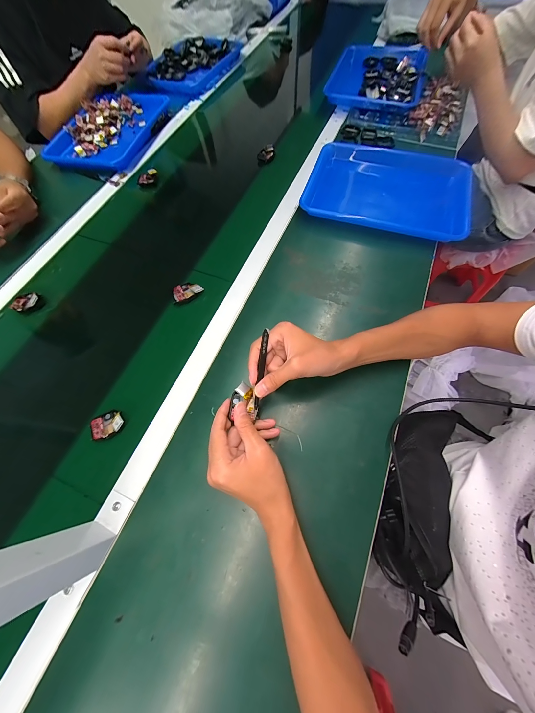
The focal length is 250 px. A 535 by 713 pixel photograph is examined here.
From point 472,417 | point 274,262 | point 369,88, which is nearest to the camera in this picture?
point 274,262

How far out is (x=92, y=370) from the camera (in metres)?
1.047

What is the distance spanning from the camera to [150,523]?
322 millimetres

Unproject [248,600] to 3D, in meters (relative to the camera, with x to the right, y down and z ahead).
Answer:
(-0.022, 0.288, 0.289)

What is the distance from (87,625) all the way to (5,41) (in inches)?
50.23

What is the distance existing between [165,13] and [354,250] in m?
1.188

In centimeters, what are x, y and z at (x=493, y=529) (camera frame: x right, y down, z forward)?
(27.0, 20.6, 29.3)

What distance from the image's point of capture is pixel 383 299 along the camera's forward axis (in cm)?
44.4

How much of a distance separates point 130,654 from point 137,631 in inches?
0.72

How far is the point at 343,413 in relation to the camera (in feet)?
1.204

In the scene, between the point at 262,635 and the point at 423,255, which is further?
the point at 423,255

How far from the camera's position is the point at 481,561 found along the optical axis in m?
0.270

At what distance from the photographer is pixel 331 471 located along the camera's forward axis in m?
0.336

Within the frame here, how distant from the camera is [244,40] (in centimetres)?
88.9

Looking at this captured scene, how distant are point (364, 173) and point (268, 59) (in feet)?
3.170

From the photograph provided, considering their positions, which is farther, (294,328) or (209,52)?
(209,52)

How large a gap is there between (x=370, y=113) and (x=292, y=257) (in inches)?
20.77

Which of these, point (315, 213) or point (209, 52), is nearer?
point (315, 213)

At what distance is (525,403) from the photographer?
98.4 centimetres

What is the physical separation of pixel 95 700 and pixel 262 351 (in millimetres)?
416

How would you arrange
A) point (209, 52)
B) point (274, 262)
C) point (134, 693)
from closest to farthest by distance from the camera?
1. point (134, 693)
2. point (274, 262)
3. point (209, 52)

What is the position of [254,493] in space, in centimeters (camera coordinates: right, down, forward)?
(-1.5, 15.1, 27.1)

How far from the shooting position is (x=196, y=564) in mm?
302
